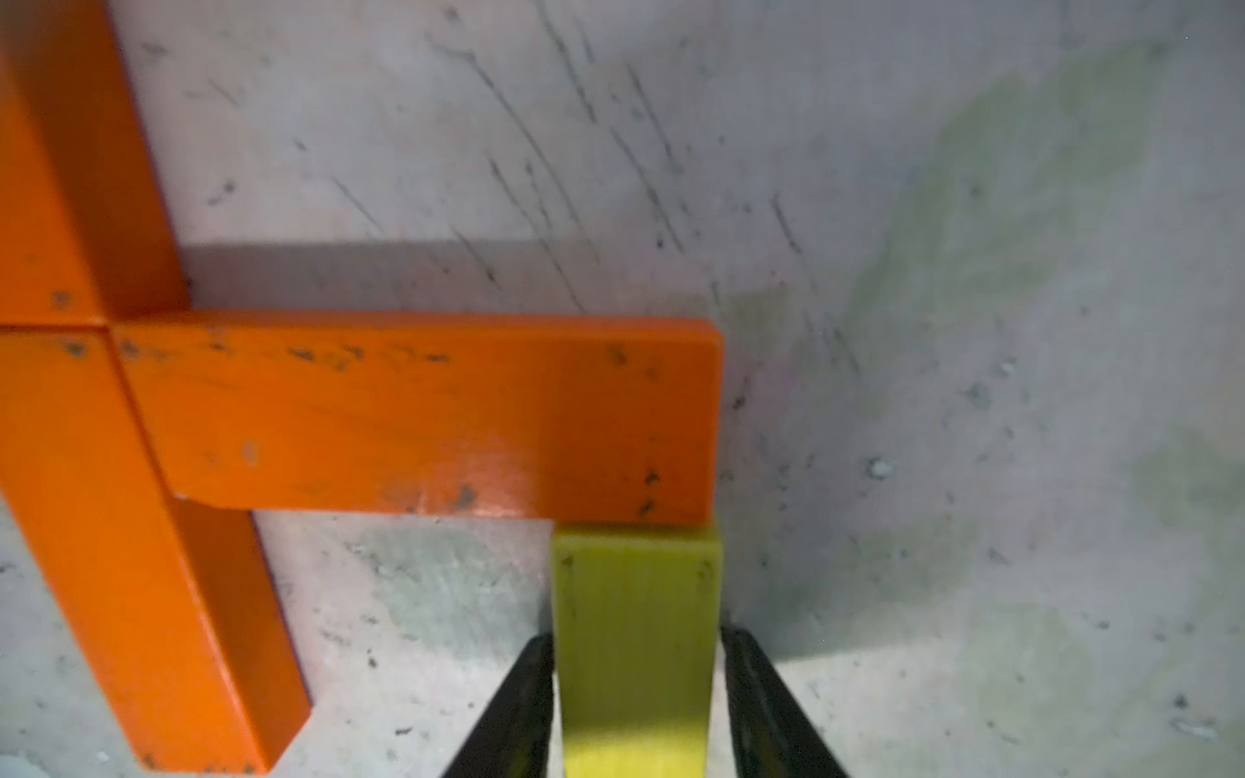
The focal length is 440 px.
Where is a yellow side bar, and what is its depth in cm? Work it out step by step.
Pixel: (636, 593)
Edge pixels: (555, 651), (714, 651)
Size in the image = 714 - 555 = 159 px
Actual size ~ 2.7 cm
Depth = focal length * actual size / size in the image = 440 * 2.7 / 159 = 7.5 cm
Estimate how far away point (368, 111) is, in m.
0.067
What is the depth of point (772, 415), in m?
0.079
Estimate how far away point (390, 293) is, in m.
0.076
